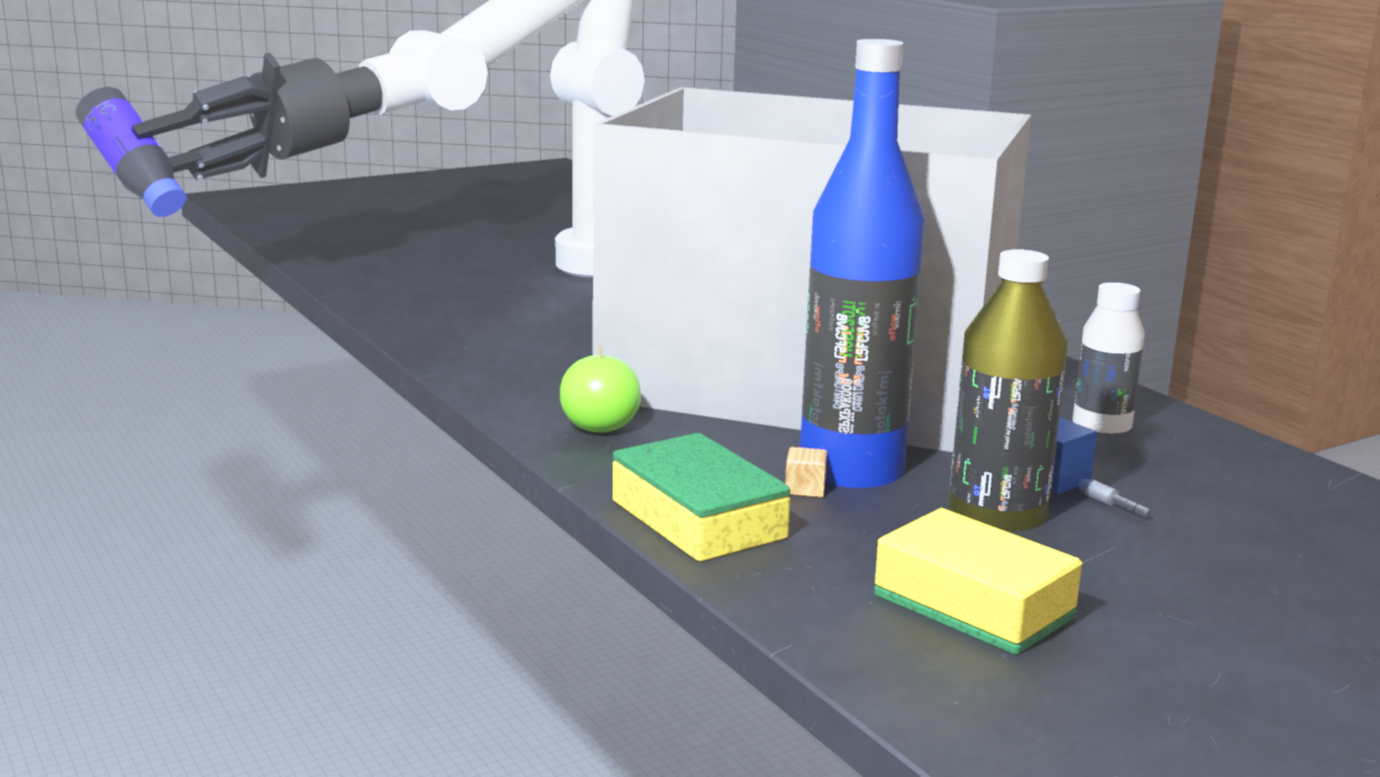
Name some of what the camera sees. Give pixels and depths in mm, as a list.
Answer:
- plug [1110,496]: 1029 mm
- sponge [701,495]: 943 mm

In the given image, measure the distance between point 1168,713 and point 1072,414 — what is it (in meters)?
0.441

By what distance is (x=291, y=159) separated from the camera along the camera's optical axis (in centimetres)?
355.2

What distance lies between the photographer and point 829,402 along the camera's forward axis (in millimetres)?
1037

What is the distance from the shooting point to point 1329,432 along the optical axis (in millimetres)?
2988

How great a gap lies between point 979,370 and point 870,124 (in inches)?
6.93

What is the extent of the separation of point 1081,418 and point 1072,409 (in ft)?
0.128

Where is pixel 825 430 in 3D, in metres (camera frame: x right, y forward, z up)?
(0.094, 1.045, -0.029)

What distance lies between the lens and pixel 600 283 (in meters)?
1.167

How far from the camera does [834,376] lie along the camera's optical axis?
40.49 inches

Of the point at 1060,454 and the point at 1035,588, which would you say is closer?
the point at 1035,588

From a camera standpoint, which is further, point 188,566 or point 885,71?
point 188,566

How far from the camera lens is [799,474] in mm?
1029

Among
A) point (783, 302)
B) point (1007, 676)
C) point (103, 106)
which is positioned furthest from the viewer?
point (103, 106)

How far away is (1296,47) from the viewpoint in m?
2.813

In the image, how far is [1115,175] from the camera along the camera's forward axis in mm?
2643

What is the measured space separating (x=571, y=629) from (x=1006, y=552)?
4.739ft

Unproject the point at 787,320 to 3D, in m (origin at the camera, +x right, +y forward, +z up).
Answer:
(0.073, 1.127, 0.051)
